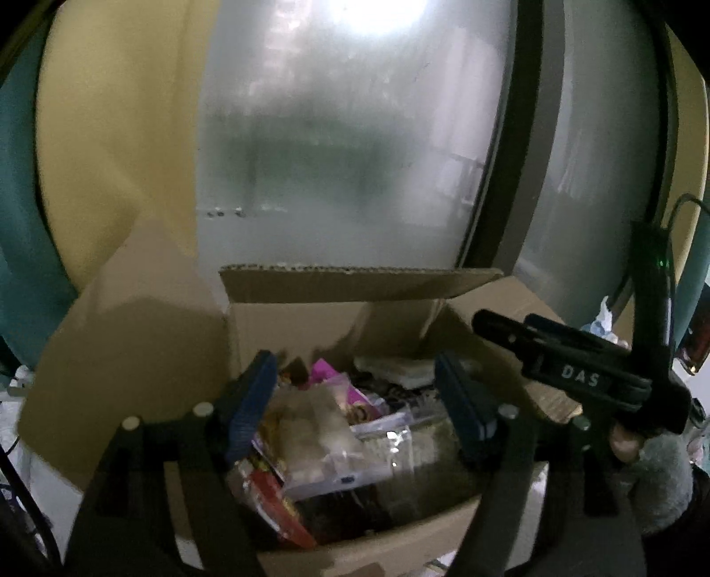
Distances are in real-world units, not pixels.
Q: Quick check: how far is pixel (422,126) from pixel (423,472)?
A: 14.4in.
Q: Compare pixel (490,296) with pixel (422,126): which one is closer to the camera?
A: Pixel (422,126).
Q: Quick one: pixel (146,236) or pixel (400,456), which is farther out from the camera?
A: Pixel (400,456).
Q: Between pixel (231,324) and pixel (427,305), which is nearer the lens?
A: Pixel (231,324).
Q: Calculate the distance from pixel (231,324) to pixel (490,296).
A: 12.6in.
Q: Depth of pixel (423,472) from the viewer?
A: 7.5in.
